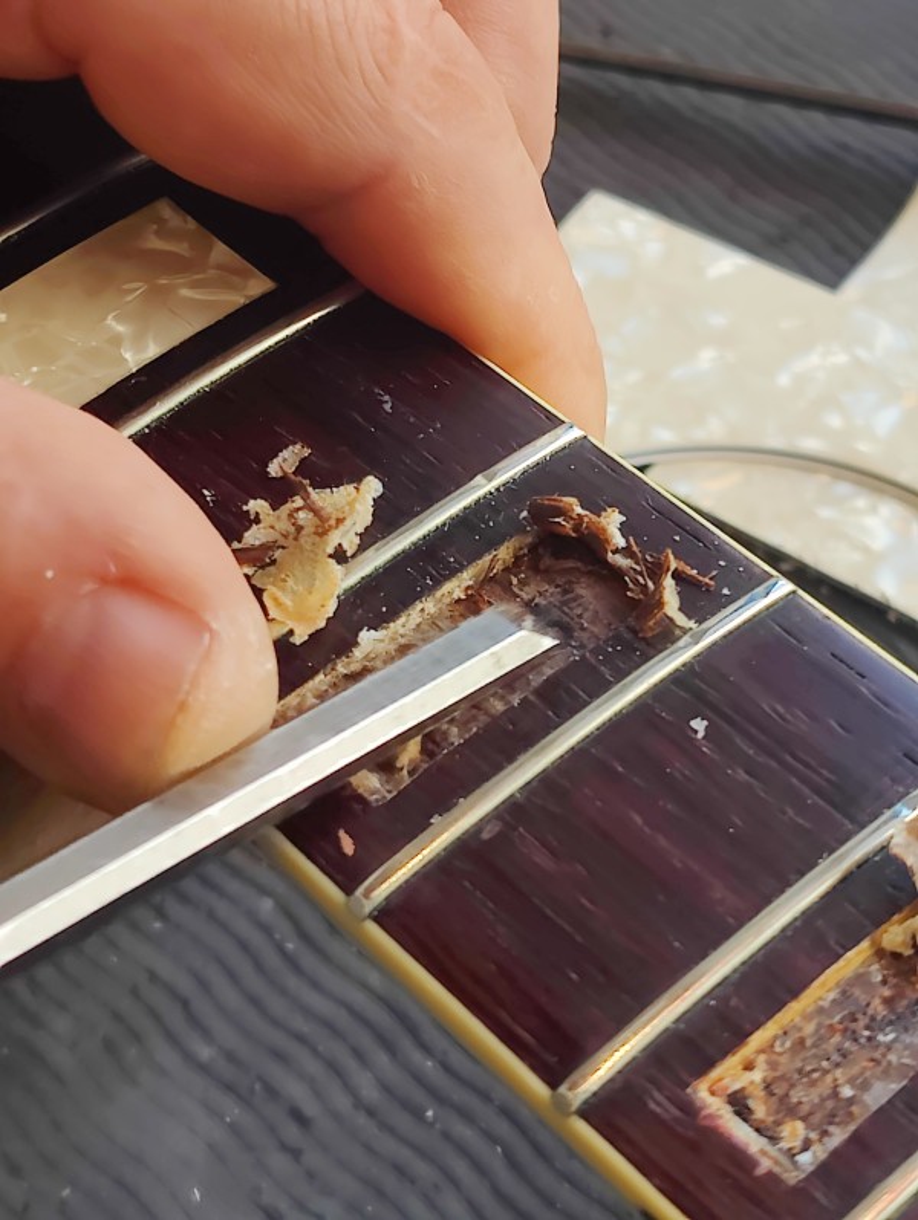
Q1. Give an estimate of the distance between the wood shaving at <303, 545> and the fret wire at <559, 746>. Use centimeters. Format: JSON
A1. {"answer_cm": 3.2}

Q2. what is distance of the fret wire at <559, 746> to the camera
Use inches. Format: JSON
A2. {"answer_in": 7.4}

